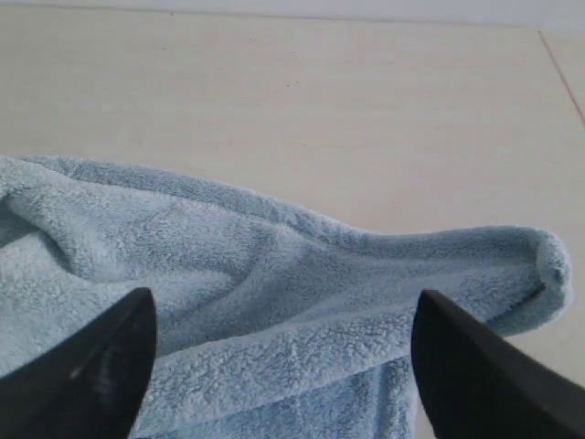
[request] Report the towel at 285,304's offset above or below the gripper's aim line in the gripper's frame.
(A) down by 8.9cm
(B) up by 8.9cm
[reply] (A) down by 8.9cm
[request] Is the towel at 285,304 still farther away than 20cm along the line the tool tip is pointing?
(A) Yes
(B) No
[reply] (B) No
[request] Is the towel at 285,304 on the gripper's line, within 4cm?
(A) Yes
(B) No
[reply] (B) No
